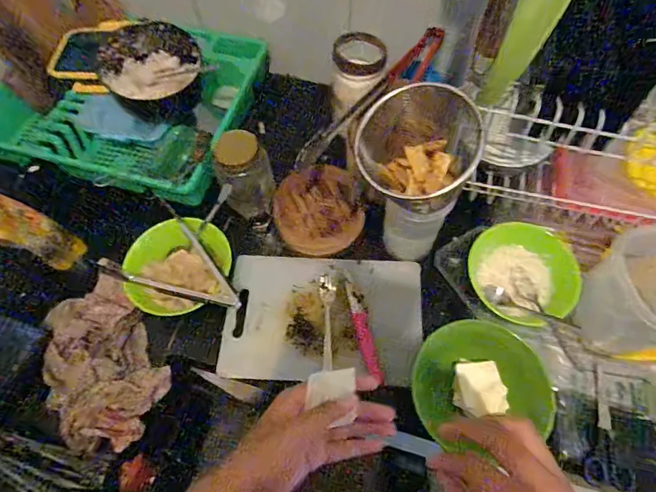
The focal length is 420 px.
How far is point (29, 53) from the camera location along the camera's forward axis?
29.42 inches

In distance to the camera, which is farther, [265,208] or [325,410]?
[265,208]

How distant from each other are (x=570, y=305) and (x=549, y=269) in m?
0.06

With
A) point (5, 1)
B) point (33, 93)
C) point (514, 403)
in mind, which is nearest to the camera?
point (514, 403)

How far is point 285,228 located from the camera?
0.68 m

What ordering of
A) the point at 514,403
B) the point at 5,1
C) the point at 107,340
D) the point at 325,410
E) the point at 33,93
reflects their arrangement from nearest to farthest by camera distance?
the point at 325,410, the point at 514,403, the point at 107,340, the point at 5,1, the point at 33,93

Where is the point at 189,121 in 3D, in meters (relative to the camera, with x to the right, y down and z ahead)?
(-0.245, -0.222, 0.766)

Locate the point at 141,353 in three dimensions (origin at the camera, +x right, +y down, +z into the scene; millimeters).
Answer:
(-264, 153, 612)

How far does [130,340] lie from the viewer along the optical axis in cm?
61.9

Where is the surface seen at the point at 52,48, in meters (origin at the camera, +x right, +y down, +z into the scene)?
(-0.483, -0.346, 0.762)

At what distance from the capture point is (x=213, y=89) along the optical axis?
0.77 m

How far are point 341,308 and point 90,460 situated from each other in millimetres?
384

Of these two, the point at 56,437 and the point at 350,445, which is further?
the point at 56,437

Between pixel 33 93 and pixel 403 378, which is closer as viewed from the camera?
pixel 403 378

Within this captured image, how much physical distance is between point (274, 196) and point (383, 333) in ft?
0.88

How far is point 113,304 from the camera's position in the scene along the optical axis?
64.9 centimetres

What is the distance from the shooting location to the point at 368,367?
59.9 cm

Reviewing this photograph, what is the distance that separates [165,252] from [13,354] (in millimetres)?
239

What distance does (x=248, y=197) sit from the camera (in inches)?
25.81

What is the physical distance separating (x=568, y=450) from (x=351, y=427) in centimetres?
34.1

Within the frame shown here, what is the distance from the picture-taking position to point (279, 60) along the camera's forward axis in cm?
79.9

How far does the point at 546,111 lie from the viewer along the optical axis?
1.625 feet

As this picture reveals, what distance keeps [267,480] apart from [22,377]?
44.1 centimetres
